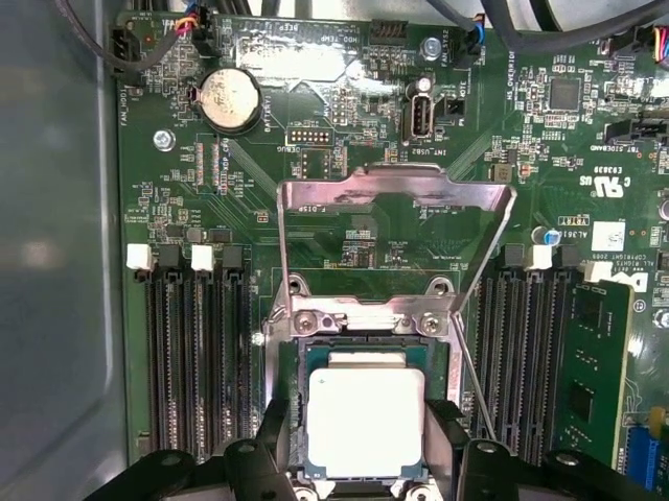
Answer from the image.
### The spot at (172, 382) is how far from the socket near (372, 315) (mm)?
79

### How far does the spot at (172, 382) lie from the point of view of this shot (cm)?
15.5

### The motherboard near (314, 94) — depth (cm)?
14.9

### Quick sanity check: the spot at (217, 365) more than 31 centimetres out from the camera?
no

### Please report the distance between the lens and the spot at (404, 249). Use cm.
15.7

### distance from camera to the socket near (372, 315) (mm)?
152

